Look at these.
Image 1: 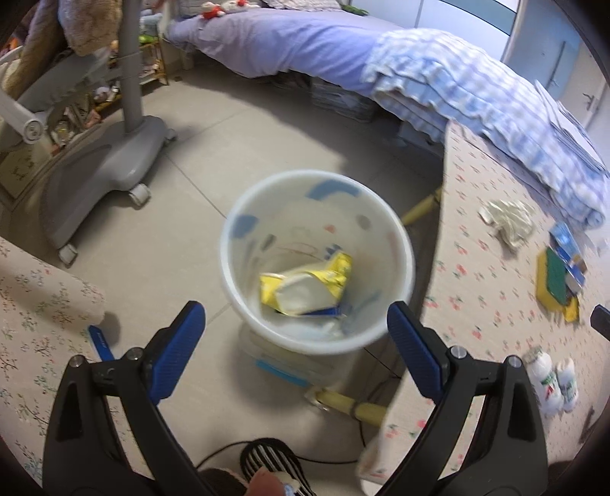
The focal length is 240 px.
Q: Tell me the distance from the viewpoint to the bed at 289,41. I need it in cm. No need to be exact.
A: Around 57 centimetres.
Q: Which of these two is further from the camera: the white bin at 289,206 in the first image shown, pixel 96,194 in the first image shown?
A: Looks like pixel 96,194 in the first image shown.
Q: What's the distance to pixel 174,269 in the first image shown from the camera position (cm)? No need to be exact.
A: That's 51 centimetres.
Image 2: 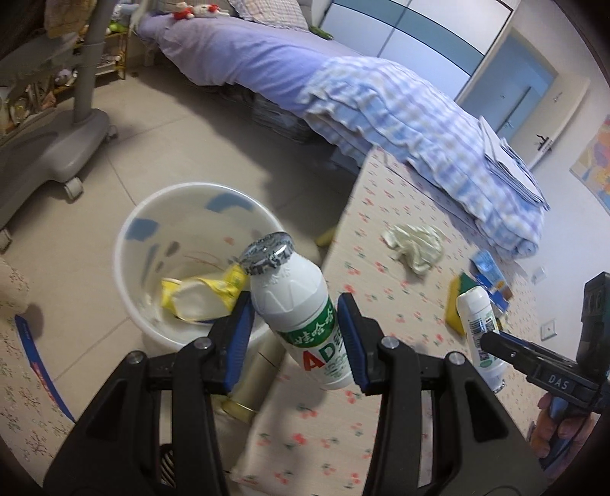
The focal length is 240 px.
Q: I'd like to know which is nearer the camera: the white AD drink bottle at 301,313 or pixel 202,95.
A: The white AD drink bottle at 301,313.
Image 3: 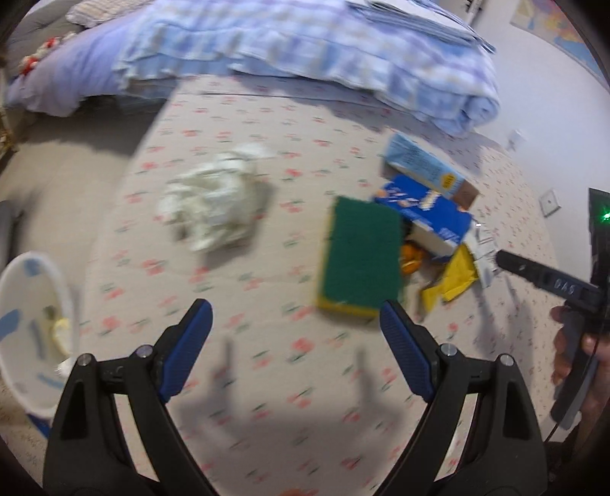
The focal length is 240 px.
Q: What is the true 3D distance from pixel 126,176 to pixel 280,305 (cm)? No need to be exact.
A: They're about 20 centimetres apart.
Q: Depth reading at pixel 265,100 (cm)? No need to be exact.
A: I'd estimate 28 centimetres.
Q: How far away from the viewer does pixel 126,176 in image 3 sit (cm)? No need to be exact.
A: Roughly 19 centimetres from the viewpoint.
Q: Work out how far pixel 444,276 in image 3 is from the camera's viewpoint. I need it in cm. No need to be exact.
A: The camera is 18 centimetres from pixel 444,276 in image 3.
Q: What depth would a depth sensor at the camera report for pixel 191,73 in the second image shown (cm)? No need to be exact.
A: The depth is 77 centimetres.
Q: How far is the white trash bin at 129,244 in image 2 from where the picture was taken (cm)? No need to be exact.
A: Approximately 19 centimetres.
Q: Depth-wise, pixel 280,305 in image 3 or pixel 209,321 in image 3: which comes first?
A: Pixel 209,321 in image 3 sits closer.
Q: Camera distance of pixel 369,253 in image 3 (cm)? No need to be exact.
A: I'd say 16 centimetres.
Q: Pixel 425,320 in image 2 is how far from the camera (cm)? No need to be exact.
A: It's roughly 26 centimetres from the lens.
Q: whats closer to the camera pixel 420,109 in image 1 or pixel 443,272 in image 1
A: I'd say pixel 443,272 in image 1.
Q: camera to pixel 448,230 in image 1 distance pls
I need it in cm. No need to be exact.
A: About 22 centimetres from the camera.
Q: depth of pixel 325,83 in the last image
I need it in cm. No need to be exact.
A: About 29 centimetres from the camera.
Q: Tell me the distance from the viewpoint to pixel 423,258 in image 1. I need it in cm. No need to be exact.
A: Roughly 57 centimetres.
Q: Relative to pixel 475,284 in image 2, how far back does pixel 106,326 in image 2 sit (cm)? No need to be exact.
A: 6 centimetres more distance.
